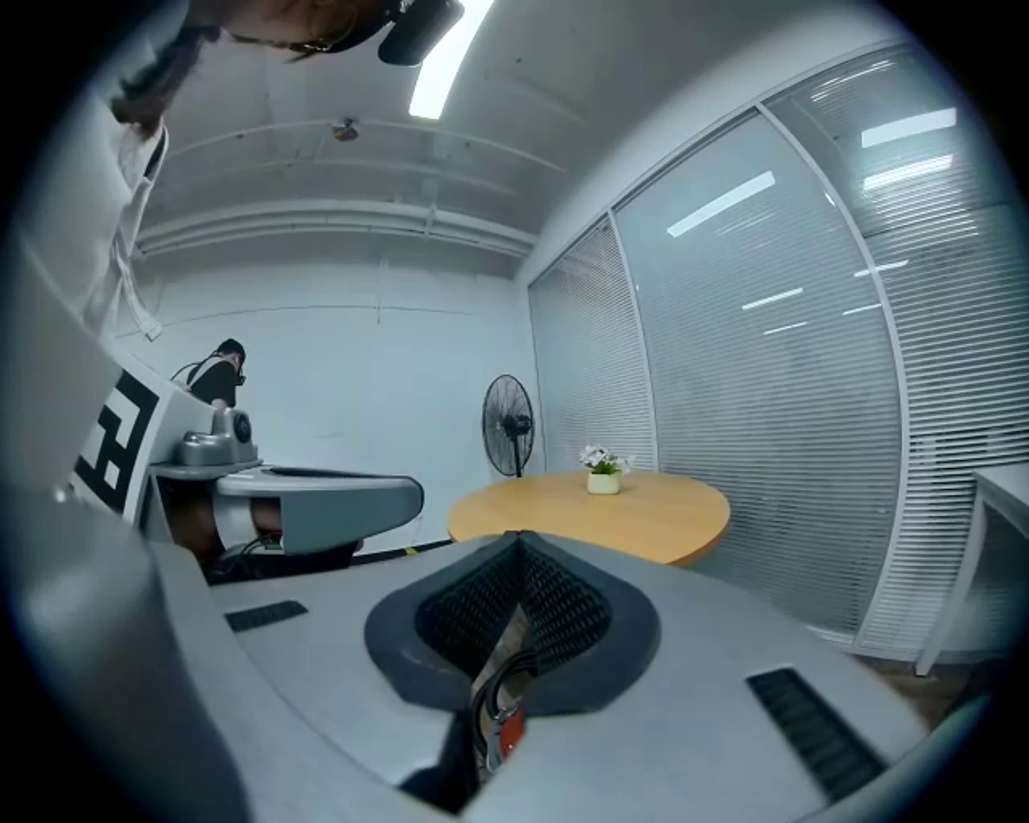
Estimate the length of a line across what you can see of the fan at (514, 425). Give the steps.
Physical size ≈ 39.1 cm
Opposite edges: (483, 425), (532, 425)
Size in pixels = 532 - 483 = 49 px
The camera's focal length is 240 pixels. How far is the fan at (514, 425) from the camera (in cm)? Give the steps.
Depth = focal length × physical size / size in pixels = 240 × 39.1 / 49 = 191.5 cm
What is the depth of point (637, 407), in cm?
127.7
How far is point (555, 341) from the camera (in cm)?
192.6
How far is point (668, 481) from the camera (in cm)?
92.2
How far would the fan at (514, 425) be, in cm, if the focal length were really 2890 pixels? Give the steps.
Depth = focal length × physical size / size in pixels = 2890 × 39.1 / 49 = 2306.1 cm
